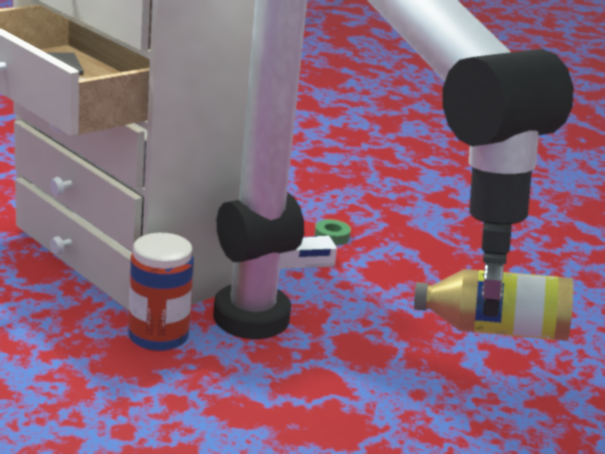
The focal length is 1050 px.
Q: What is the Euclidean distance between the point at (241, 96) and the bottle at (517, 305)? Use a full sentence.
A: The segment joining the point at (241, 96) and the bottle at (517, 305) has a length of 2ft.
Q: depth check: the bottle at (517, 305) vs the point at (131, 40), which is farther
Use a full sentence.
A: Out of the bottle at (517, 305) and the point at (131, 40), the one further from the camera is the point at (131, 40).
Q: distance camera the jar at (160, 291)
Use a full sentence.
A: From where the picture was taken, the jar at (160, 291) is about 5ft away.
Q: What's the z-distance of the point at (170, 243) from the camera? Use a full sentence.
A: The point at (170, 243) is at a depth of 5ft.
Q: is the point at (436, 320) more distant from the lens than the point at (298, 179)
Yes or no?
A: No
Q: Give me the direct distance from the point at (131, 40) to the point at (436, 320). Use a full sentence.
A: From the point at (131, 40) to the point at (436, 320) it is 2ft.
Q: What's the camera's distance to the point at (511, 361)? Use a full sentence.
A: The distance from the camera to the point at (511, 361) comes out to 5ft.
Q: What is the depth value of the point at (241, 96)? Use a full sentence.
A: From the look of it, the point at (241, 96) is 5ft from the camera.
